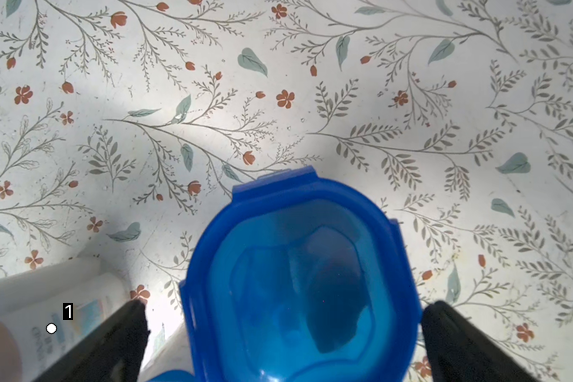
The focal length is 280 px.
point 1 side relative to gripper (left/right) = left
